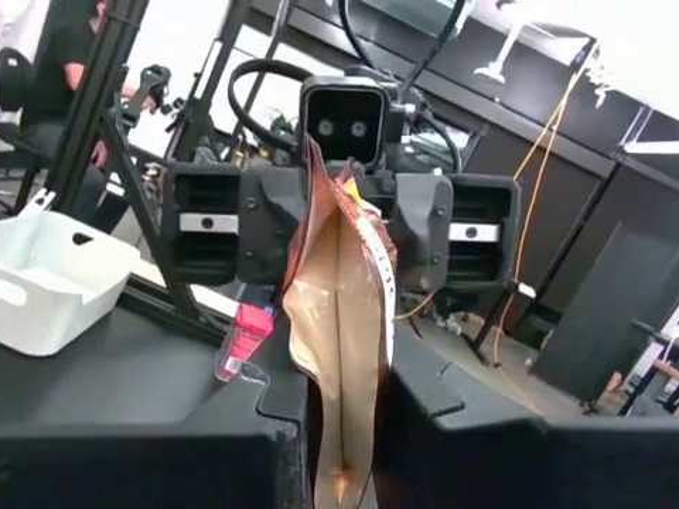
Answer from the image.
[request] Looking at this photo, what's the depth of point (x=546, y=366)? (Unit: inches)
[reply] About 168.4 inches from the camera.
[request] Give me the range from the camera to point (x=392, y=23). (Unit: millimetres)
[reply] 4302 millimetres, roughly.
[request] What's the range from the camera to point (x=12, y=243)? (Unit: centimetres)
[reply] Looks like 49.7 centimetres.
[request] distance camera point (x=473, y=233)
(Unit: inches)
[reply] 9.8 inches.
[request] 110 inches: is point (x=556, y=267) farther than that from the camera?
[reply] yes
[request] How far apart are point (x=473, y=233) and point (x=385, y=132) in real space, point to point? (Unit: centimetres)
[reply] It's about 7.5 centimetres.
